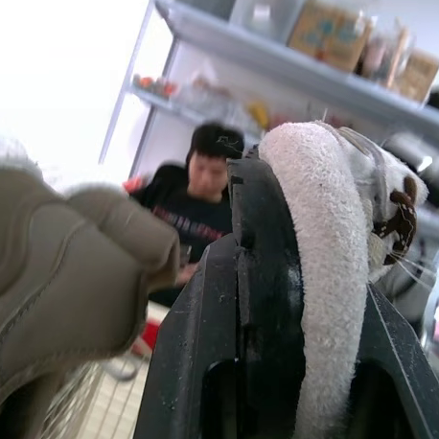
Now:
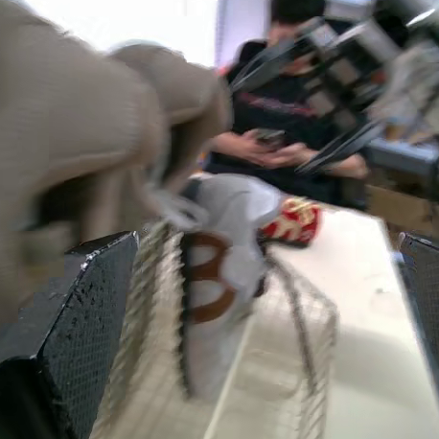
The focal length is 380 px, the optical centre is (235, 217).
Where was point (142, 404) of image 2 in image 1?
out of view
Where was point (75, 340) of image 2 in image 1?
on the gripper
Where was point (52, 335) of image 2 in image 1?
on the gripper
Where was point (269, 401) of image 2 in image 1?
out of view
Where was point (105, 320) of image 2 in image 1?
on the gripper
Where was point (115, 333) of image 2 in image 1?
on the gripper
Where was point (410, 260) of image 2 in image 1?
on the gripper
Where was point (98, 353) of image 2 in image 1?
on the gripper
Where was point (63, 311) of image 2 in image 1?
on the gripper
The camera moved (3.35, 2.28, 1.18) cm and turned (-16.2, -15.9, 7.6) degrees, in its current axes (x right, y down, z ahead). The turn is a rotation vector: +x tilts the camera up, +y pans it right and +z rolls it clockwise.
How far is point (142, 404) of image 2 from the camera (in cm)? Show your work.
In image 1: out of view, so can't triangulate
Estimated depth ≈ 32.8 cm
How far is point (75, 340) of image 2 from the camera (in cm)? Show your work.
In image 1: it moves with the camera, so can't triangulate
Estimated depth ≈ 6.6 cm
